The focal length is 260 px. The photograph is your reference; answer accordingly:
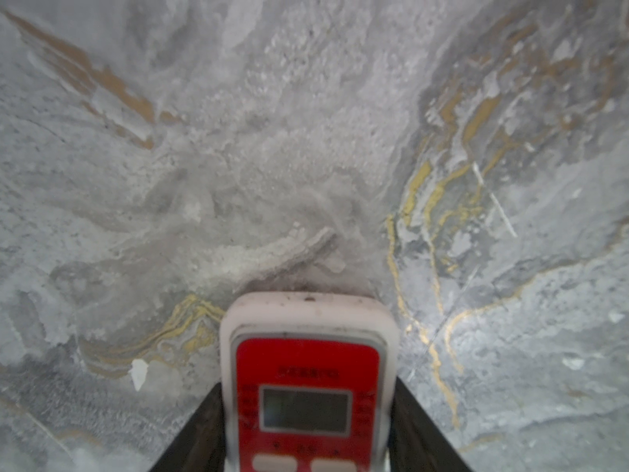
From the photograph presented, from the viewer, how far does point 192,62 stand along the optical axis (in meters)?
0.08

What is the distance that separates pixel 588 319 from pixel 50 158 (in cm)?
18.4

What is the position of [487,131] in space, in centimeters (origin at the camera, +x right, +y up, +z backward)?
(5.1, 2.9, -8.1)

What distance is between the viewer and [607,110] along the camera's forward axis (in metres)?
0.08

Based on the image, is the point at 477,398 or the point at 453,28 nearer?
the point at 453,28

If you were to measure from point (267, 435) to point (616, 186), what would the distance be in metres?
0.13

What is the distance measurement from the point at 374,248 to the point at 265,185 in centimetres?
4.0

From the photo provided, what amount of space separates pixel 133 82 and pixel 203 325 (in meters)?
0.07

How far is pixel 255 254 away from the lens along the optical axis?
0.286 ft

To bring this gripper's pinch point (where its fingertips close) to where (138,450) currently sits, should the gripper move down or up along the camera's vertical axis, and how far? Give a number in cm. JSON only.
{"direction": "down", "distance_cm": 2.8}

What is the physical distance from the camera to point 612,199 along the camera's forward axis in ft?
0.28

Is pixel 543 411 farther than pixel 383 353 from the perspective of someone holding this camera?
Yes

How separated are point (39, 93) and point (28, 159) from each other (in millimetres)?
20

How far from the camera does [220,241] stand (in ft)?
0.28

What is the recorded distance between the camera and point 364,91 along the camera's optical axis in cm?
7.9

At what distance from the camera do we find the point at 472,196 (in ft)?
0.28

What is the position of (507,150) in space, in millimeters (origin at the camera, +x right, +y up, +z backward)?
(58, 24, -82)

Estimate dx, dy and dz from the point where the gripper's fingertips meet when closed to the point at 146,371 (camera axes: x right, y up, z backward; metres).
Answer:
(-0.059, 0.006, -0.004)

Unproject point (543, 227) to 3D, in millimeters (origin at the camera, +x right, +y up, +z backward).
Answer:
(72, 2, -86)

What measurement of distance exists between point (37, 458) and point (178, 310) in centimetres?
9.4

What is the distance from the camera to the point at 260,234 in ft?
0.28

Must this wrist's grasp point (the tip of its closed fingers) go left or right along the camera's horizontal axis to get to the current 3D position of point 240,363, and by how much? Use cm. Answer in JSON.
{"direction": "left", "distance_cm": 1.7}

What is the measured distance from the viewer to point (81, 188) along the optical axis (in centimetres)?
8.4

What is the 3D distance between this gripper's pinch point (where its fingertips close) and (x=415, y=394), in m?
0.04
